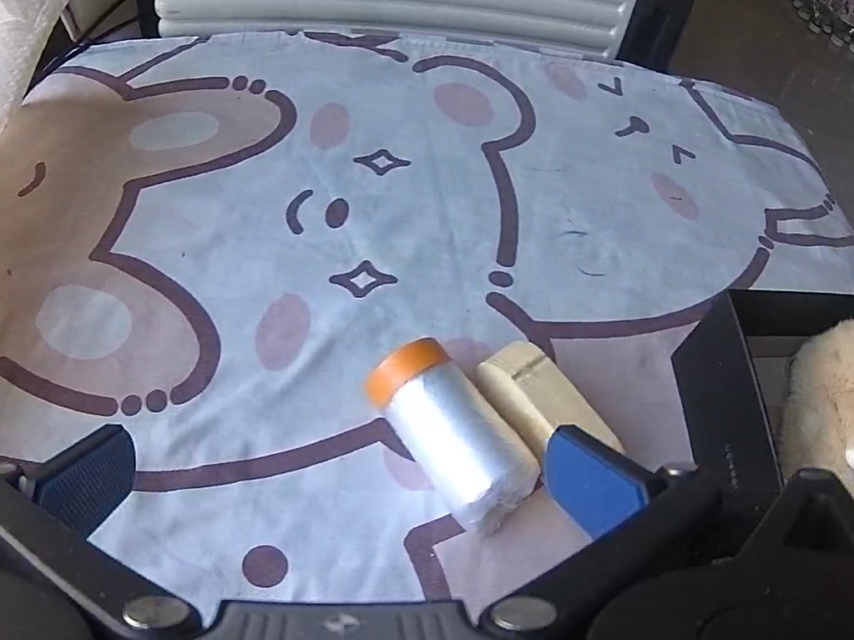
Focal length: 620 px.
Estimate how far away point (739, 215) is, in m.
0.42
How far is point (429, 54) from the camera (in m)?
0.49
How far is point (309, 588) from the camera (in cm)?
26.5
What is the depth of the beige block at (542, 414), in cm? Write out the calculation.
Actual size ≈ 3.5 cm
Edges: (518, 434), (576, 388)
Apparent size = √((576 − 518)² + (434 − 388)²) = 74 px
Distance = focal length × actual size / apparent size = 620 × 3.5 / 74 = 29.3 cm
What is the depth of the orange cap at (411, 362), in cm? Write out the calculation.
Actual size ≈ 4.2 cm
Edges: (368, 393), (438, 343)
Apparent size = √((438 − 368)² + (393 − 343)²) = 86 px
Distance = focal length × actual size / apparent size = 620 × 4.2 / 86 = 30.3 cm
